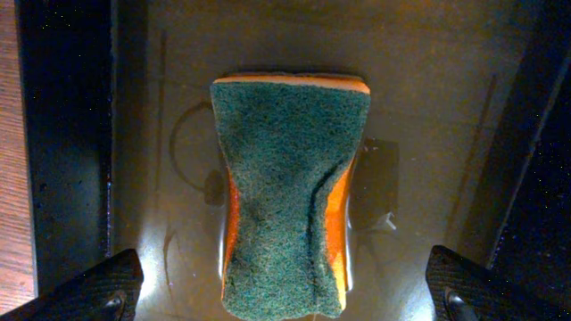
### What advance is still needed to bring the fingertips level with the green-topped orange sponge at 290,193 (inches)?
0.7 inches

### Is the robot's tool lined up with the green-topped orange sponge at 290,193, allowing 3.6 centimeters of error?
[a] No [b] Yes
b

